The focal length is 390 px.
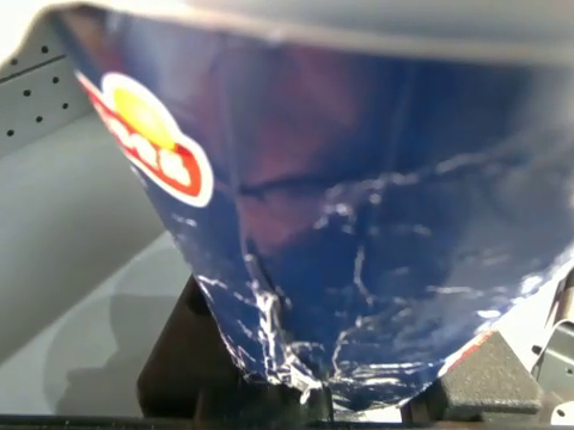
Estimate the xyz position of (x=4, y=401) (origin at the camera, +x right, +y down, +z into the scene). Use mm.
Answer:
(-139, 92, 188)

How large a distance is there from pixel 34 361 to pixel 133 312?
54 mm

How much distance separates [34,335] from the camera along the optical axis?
21.1 centimetres

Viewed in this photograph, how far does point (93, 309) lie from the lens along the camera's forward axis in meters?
0.225

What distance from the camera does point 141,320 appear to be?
8.86 inches

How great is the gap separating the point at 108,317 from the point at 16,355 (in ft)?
0.156

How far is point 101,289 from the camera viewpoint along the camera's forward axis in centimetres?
23.4

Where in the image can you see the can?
(380, 227)

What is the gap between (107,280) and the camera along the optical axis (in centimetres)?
23.9

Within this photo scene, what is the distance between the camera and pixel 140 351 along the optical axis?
213 millimetres

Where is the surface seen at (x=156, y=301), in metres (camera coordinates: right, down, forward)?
(-0.079, 0.052, 0.234)

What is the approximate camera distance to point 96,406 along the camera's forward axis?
0.191 meters

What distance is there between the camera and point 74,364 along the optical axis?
204 mm
